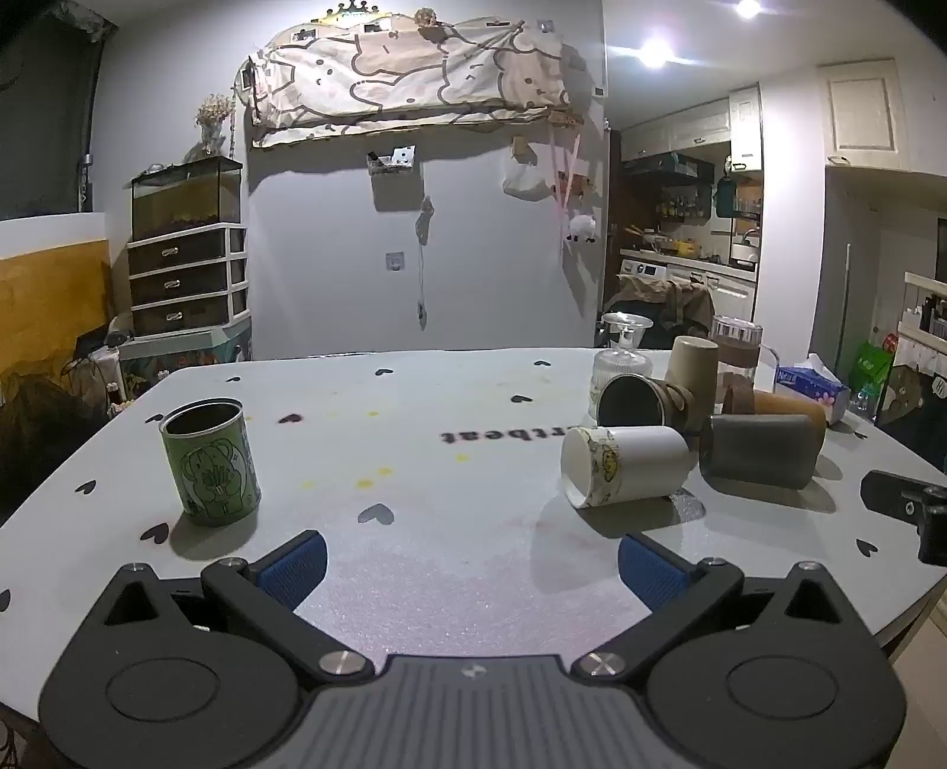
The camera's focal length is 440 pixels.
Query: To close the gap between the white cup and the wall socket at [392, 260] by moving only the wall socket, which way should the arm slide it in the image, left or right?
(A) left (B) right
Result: (B)
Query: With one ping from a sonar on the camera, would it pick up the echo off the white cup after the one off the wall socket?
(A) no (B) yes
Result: (A)
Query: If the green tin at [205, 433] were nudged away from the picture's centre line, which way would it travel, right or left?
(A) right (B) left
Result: (B)
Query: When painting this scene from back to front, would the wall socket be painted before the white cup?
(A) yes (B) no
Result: (A)
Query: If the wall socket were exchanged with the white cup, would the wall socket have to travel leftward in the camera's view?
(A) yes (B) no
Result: (B)
